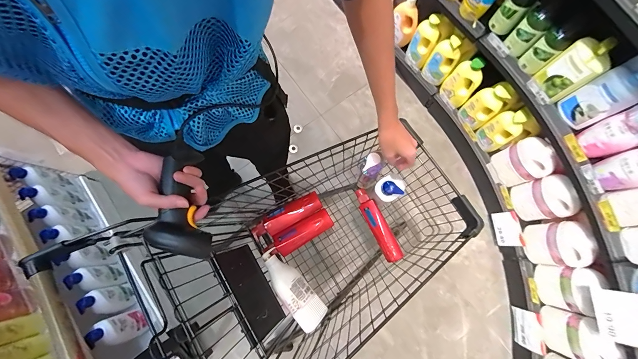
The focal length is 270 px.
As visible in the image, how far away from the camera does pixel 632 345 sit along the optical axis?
762 mm

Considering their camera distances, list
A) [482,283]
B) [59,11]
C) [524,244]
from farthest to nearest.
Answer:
[482,283]
[524,244]
[59,11]

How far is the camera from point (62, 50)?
230 mm

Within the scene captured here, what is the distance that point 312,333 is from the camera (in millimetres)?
761

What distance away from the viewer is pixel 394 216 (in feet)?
2.902

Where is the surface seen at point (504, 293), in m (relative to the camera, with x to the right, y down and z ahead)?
(0.833, 0.514, 1.232)

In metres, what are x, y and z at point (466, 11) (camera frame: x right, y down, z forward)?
(0.526, -0.598, 0.977)

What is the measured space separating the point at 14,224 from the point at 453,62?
5.586ft

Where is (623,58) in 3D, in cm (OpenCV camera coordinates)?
(80.2, -31.7, 72.1)

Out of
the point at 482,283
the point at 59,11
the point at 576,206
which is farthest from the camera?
the point at 482,283

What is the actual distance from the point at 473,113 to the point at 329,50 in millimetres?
819

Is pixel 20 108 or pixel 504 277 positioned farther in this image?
pixel 504 277

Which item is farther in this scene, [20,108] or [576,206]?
[576,206]

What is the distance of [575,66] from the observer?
2.571 ft

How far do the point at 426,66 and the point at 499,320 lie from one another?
1.181 m

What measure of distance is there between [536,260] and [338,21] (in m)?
1.521

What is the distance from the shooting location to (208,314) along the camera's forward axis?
3.056 feet

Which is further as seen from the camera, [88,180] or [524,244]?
[88,180]

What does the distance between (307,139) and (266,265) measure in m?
0.775

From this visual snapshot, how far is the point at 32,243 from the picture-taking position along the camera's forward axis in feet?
2.951

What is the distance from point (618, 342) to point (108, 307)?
1608 mm

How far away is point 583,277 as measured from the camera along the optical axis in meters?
0.912

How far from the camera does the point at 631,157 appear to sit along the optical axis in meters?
0.739
